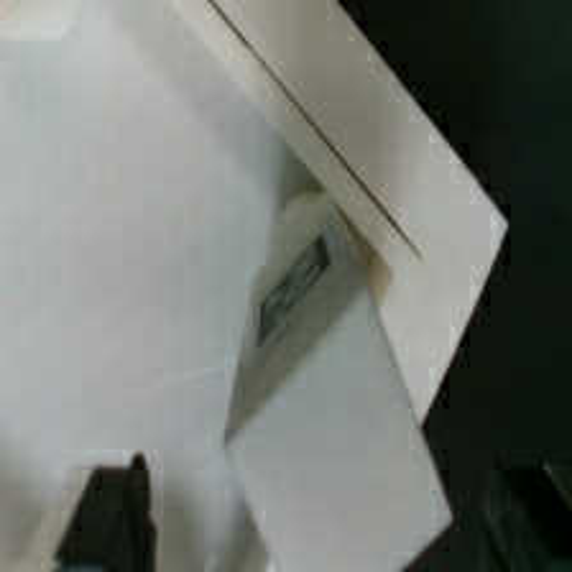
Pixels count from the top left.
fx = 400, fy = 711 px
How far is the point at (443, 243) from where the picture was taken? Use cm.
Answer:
13.2 centimeters.
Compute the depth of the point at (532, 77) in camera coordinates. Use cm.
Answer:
15.1 centimeters.
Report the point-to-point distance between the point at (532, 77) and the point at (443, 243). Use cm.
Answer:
5.7 centimeters.
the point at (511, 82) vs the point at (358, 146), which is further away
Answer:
The point at (511, 82).
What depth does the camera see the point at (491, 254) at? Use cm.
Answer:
13.3 centimeters.
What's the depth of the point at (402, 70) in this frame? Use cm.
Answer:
15.0 centimeters.
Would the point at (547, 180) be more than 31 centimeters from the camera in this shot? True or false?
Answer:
False.
